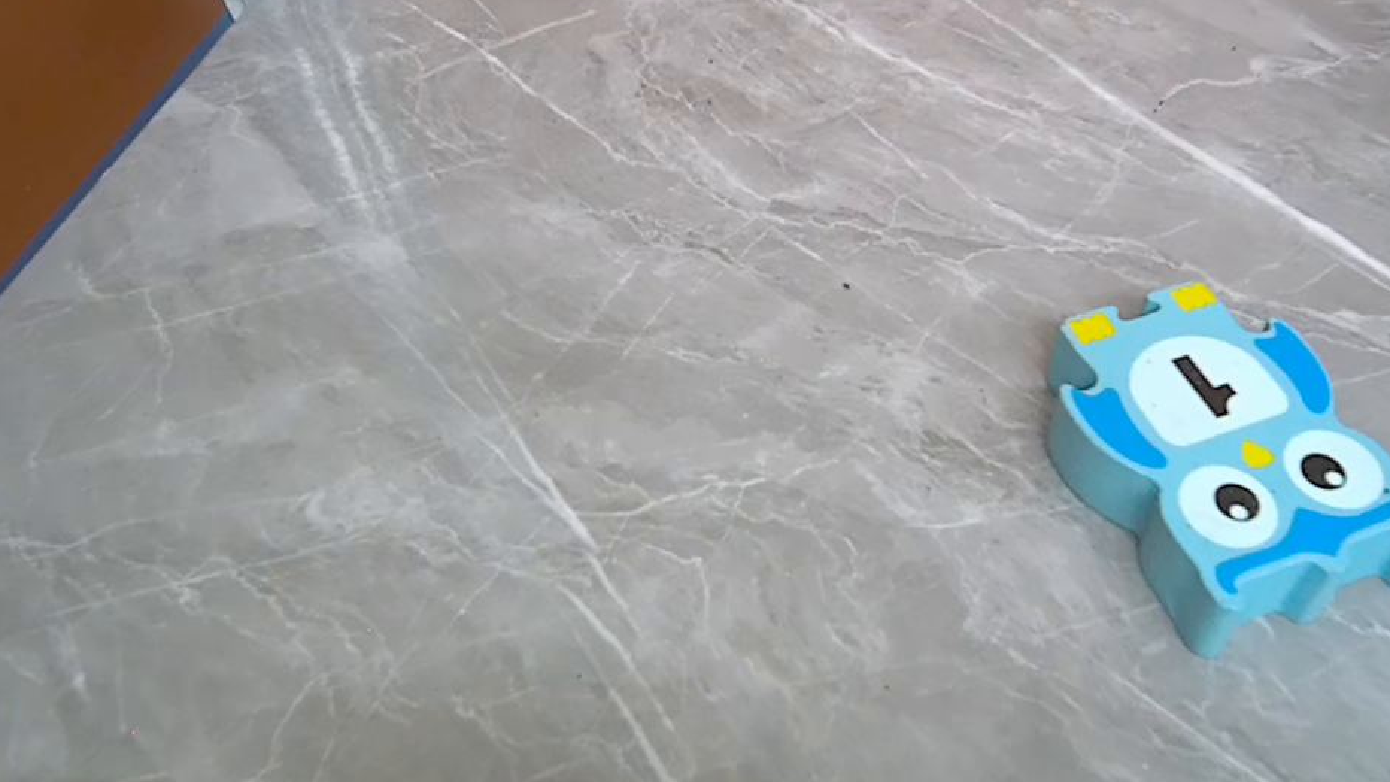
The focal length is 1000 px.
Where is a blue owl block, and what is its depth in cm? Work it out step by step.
Location: (1196, 440)
Opposite edges: (1116, 313), (1329, 600)
Size in the image = √((1329 − 1116)² + (600 − 313)²) = 357 px
Physical size ≈ 6.7 cm
Distance = focal length × physical size / size in the image = 1000 × 6.7 / 357 = 18.8 cm
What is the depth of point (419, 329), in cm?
25.8
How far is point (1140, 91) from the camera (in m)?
0.30
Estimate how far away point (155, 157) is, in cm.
31.5
